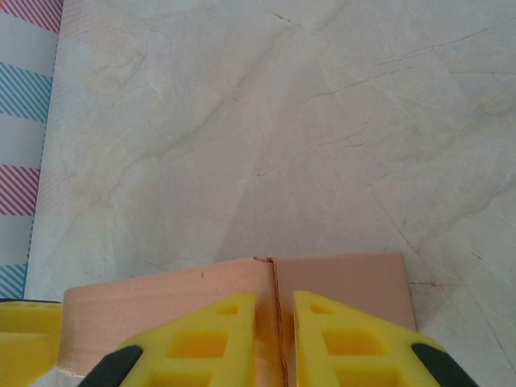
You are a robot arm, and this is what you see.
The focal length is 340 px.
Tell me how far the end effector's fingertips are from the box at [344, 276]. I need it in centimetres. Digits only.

3.8

